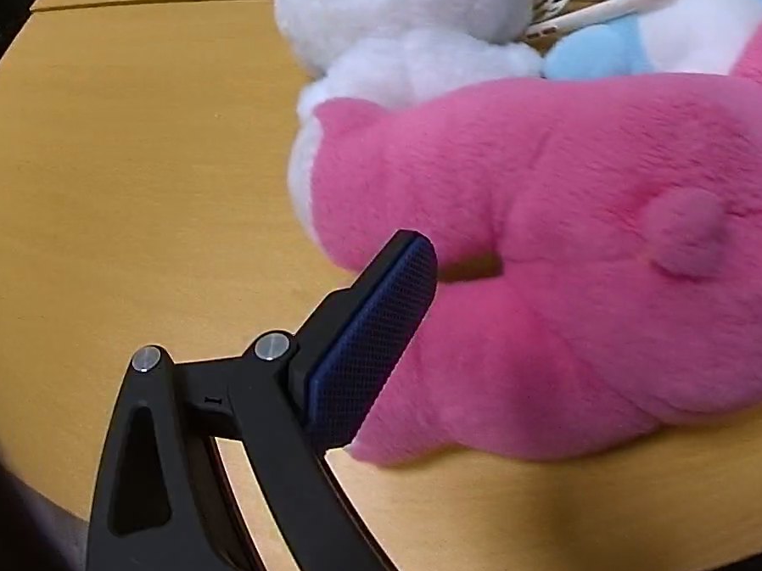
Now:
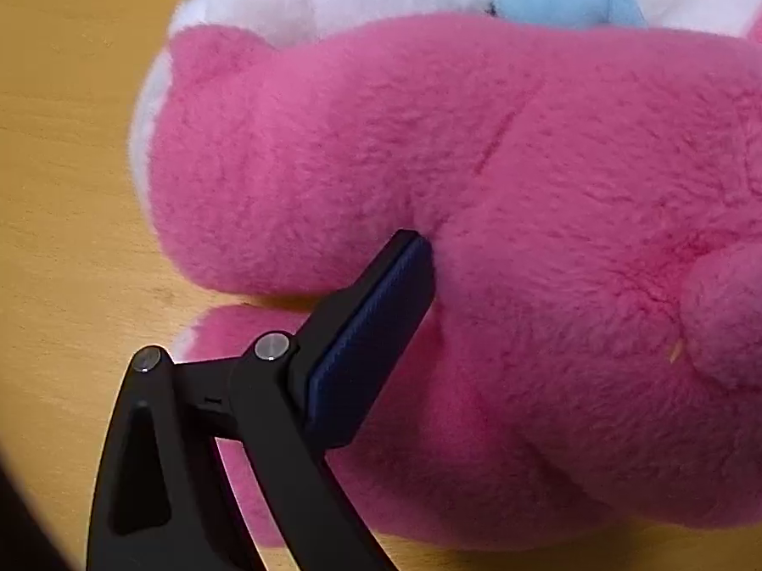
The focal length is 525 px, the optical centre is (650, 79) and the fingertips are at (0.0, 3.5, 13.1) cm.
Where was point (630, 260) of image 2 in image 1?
[615, 203]
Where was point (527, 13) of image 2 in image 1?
[567, 74]
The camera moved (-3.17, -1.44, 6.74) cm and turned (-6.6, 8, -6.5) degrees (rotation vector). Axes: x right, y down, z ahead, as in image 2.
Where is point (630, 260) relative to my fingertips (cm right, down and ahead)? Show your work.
Match in image 1: (615, 203)
Lens distortion: small
With the camera's turn undone = (615, 203) rotated by (6.6, -8, 6.5) degrees = (531, 134)
Disparity in y = 134 - 260 = -126 px
Pixels from centre = 134 - 79 = 55 px
Depth = (focal length · move down - pixels from centre · move ahead) / disparity = (525 · (-1.44) - 55 · 6.74) / (-126) = (-756 - 370.7) / (-126) = -1126.7 / (-126) = 8.9 cm
Right of the camera = (x - centre x) · depth / focal length = (630 - 650) · 8.9 / 525 = -0.3 cm
Down from the camera = (y - centre y) · depth / focal length = (260 - 79) · 8.9 / 525 = 3.1 cm
Offset = (right, down, depth) - fingertips = (-0.3, 3.1, 8.9) - (0.0, 3.5, 13.1) = (-0.3, -0.4, -4.2) cm
Would closing now pinch that exact spot? maybe
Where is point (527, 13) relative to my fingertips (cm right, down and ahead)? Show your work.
Match in image 1: (567, 74)
Lens distortion: too large to triangulate
Depth by eye ≈ 20.4 cm
Right of the camera = (x - centre x) · depth / focal length = (527 - 650) · 20.4 / 525 = -4.8 cm
Down from the camera = (y - centre y) · depth / focal length = (13 - 79) · 20.4 / 525 = -2.6 cm
Offset = (right, down, depth) - fingertips = (-4.8, -2.6, 20.4) - (0.0, 3.5, 13.1) = (-4.8, -6.1, 7.3) cm
Would closing now pinch that exact spot? no
